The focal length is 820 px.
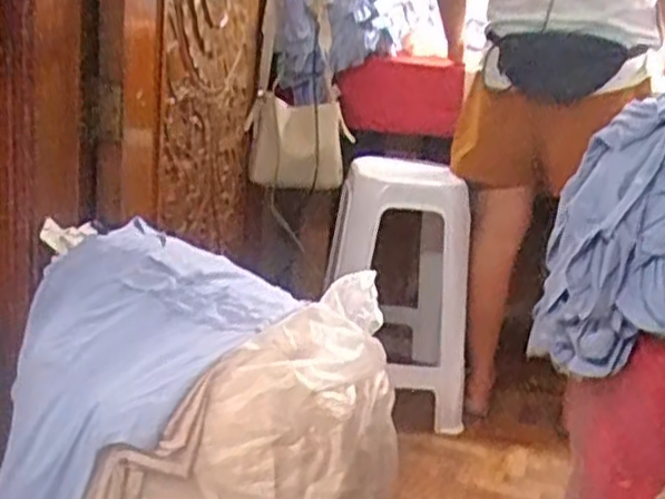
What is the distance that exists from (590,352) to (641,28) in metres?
0.884

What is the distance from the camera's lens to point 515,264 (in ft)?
6.670

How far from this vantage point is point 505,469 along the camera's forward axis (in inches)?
72.47

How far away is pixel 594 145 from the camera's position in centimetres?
115.6

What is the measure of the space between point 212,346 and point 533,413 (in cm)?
120.2

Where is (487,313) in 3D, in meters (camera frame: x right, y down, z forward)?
(0.387, 0.160, 2.052)

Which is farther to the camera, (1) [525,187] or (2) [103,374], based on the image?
(1) [525,187]

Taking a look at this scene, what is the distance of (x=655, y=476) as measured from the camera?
3.757ft

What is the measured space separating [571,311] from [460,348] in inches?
33.99

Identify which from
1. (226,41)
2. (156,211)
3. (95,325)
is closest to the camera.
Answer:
(95,325)

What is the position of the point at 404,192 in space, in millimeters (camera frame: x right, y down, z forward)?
(169, -134, 1913)

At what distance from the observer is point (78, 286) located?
3.916ft

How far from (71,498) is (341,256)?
0.964m

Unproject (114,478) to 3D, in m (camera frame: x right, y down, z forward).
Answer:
(-0.272, 0.285, 1.021)

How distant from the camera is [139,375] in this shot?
105.5 centimetres

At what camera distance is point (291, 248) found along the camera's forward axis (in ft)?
8.395

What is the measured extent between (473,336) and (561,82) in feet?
2.153

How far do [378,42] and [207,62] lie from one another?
0.568 metres

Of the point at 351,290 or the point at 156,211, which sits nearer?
the point at 351,290

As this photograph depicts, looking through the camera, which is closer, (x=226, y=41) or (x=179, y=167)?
(x=179, y=167)

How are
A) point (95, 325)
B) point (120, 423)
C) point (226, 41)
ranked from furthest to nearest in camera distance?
1. point (226, 41)
2. point (95, 325)
3. point (120, 423)

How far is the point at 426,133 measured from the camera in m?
2.232

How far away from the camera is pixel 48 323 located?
115.6 cm
